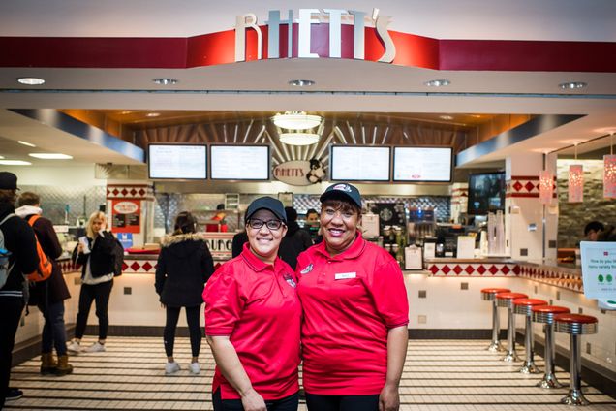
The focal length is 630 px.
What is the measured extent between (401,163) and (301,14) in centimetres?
503

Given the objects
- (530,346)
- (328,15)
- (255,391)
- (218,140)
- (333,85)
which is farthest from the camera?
(218,140)

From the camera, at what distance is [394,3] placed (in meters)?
4.52

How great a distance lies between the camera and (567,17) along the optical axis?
177 inches

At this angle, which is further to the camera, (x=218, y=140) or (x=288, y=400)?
(x=218, y=140)

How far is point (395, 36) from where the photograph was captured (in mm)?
4195

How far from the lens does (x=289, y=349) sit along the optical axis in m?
2.51

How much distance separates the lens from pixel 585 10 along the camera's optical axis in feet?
14.7

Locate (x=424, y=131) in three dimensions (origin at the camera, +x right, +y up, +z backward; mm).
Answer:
(2022, 1284, -10930)

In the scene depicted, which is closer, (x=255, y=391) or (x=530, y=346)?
(x=255, y=391)

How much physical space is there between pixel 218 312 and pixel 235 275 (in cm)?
16

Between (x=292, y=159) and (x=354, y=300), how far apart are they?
26.9 feet

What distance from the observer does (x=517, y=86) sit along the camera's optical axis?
4.91 metres

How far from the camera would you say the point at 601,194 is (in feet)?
35.5

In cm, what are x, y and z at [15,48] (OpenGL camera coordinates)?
(-208, 111, -447)

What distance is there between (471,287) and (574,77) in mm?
4040

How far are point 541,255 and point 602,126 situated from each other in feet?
9.27

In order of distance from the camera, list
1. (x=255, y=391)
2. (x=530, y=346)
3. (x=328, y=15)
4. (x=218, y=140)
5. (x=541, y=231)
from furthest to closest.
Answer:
(x=218, y=140) → (x=541, y=231) → (x=530, y=346) → (x=328, y=15) → (x=255, y=391)

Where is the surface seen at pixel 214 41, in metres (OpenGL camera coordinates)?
(-0.63, 1.11, -4.28)

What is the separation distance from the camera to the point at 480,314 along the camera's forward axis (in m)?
8.10

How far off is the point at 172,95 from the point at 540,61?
2954 mm

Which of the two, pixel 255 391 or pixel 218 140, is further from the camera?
pixel 218 140

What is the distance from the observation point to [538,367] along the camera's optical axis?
669 centimetres
